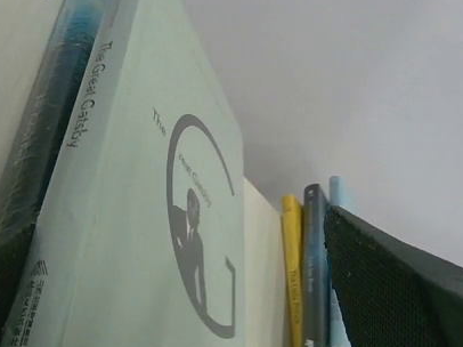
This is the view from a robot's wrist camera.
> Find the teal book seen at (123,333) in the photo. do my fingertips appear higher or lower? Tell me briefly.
The fingertips are higher in the photo.
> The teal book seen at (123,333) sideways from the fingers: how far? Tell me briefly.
Around 18 millimeters left.
